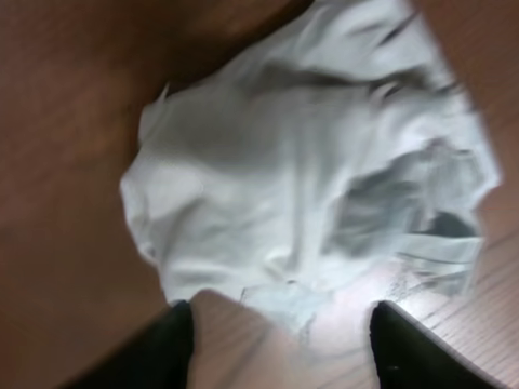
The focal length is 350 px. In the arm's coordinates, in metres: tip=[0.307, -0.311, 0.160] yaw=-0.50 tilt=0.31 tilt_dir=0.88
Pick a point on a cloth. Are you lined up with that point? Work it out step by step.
Cloth: at (311, 173)
Spot straight below the gripper: (272, 232)
Error right in the image ≈ 0.020 m
Error up in the image ≈ 0.032 m
Image right, in the arm's axes = (cos(yaw), sin(yaw)) = (cos(-0.50), sin(-0.50)) = (0.878, -0.479)
Image up, in the arm's axes = (-sin(yaw), cos(yaw)) = (0.479, 0.878)
Move = error right · image right + error up · image up = 0.020 · (0.878, -0.479) + 0.032 · (0.479, 0.878) = (0.033, 0.019) m
Target = tip + move = (0.307, -0.311) + (0.033, 0.019) = (0.340, -0.292) m
Length of the move = √(0.033² + 0.019²) = 0.038 m
Lined up (within 0.02 m)? 0.038 ≥ 0.02, so no
